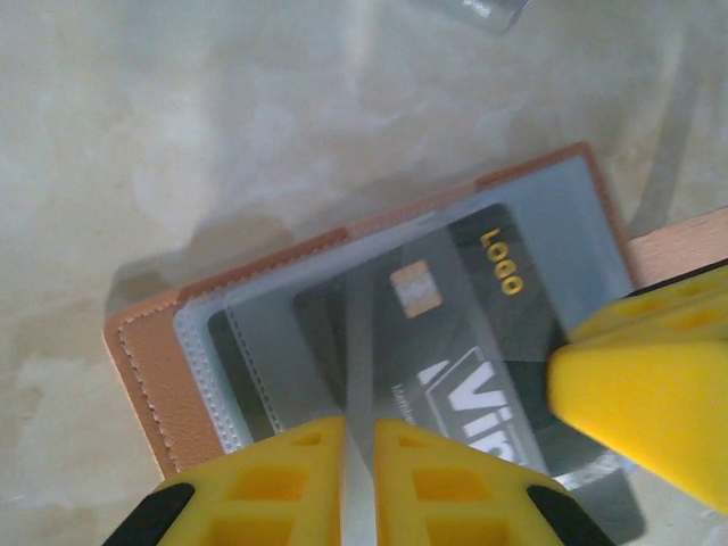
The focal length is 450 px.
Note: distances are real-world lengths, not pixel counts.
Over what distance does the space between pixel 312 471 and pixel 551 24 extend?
0.542 ft

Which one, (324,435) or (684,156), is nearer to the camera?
(324,435)

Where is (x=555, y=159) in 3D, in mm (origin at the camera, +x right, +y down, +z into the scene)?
(68, -40, 151)

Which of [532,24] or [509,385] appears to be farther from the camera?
[532,24]

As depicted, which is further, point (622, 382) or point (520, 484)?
point (622, 382)

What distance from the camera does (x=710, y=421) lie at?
0.251 feet

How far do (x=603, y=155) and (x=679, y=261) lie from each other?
5.1cm

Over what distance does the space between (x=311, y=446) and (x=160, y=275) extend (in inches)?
1.93

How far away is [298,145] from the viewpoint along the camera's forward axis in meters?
0.112

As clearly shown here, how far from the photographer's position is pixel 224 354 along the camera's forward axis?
9.3 centimetres

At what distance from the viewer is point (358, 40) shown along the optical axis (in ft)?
0.397

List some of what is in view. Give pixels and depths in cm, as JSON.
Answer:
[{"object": "dark credit card", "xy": [465, 307], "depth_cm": 10.6}]

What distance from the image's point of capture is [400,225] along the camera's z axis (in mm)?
113

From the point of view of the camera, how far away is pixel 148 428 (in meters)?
0.093

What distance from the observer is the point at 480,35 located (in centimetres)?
14.1

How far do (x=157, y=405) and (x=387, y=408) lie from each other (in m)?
0.049

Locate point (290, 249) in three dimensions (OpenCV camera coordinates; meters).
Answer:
(-0.016, -0.007, 0.109)

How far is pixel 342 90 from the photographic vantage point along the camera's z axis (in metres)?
0.118
